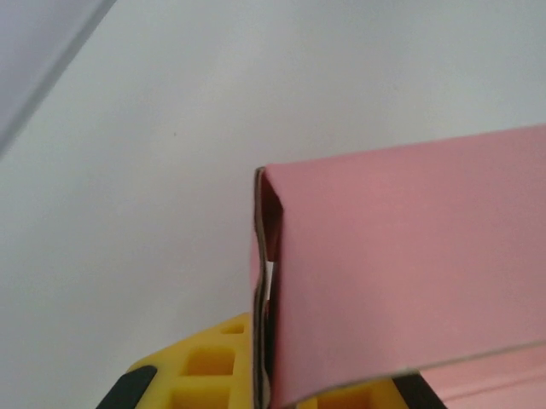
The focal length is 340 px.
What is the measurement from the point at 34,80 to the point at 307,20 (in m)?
0.32

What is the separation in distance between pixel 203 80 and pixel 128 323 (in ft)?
0.79

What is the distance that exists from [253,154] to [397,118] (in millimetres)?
131

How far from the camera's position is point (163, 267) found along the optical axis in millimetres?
289

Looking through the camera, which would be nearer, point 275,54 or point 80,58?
point 275,54

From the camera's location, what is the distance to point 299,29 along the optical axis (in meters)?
0.34

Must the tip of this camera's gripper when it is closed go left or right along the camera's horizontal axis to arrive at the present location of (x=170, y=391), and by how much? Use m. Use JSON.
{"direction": "left", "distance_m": 0.019}

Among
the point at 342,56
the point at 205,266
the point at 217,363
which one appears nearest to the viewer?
the point at 217,363

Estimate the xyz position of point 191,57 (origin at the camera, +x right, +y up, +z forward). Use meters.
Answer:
(-0.084, 0.156, 0.354)

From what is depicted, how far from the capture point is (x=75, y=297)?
295 mm

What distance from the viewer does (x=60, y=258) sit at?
1.014ft

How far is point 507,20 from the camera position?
0.988 ft

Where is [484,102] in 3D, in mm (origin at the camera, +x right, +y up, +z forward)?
(182, 87, 282)

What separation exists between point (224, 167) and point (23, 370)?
0.804ft

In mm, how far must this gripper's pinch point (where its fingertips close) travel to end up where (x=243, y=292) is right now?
182

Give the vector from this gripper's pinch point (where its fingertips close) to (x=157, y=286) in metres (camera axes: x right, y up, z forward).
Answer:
(-0.098, -0.036, 0.192)

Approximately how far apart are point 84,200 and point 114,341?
13.7cm

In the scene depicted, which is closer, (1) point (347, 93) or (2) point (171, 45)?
(1) point (347, 93)

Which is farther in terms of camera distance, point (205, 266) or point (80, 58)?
point (80, 58)

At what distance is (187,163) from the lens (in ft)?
1.04

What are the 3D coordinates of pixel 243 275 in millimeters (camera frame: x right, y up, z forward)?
(-22, -58, 274)

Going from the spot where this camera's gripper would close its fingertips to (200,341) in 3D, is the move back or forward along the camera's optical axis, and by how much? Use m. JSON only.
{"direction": "back", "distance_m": 0.021}

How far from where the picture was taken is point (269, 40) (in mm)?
342

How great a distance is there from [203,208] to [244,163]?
55 millimetres

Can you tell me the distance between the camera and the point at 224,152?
312 mm

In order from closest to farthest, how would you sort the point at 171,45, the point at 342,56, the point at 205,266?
the point at 205,266
the point at 342,56
the point at 171,45

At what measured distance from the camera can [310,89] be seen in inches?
12.45
